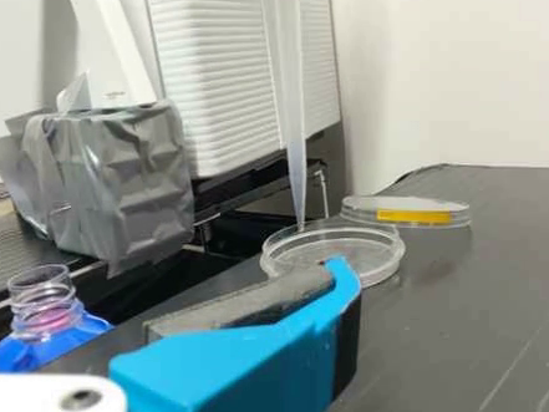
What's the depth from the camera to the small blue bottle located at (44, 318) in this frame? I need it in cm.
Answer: 32.6 centimetres from the camera.
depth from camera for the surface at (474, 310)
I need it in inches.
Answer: 11.1 inches or so.
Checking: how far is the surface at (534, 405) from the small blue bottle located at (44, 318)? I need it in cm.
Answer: Looks like 26.3 centimetres.
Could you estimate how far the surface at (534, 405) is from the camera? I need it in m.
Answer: It's 0.205 metres away.
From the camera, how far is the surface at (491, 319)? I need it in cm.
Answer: The depth is 27.1 centimetres.
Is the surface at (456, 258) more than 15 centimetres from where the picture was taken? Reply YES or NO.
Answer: YES
